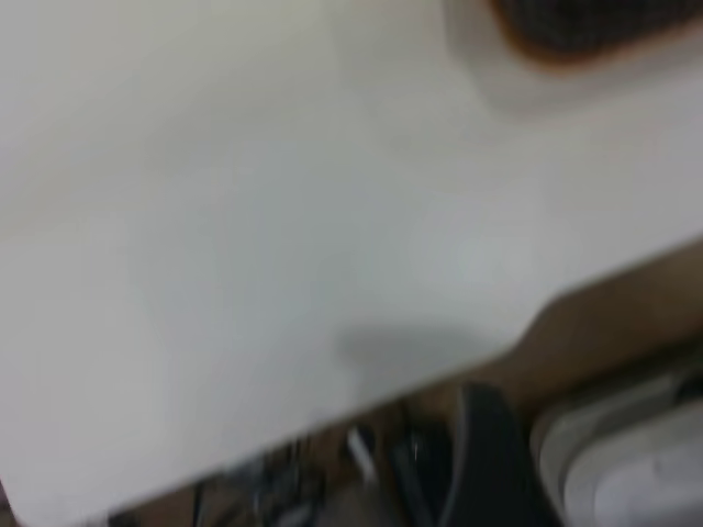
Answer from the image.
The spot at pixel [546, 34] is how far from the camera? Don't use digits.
Sixteen inches.
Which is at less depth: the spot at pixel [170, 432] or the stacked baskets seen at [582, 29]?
The stacked baskets seen at [582, 29].
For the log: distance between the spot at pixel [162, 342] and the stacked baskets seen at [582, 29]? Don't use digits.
Fourteen inches.
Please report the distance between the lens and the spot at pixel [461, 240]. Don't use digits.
Twenty inches.
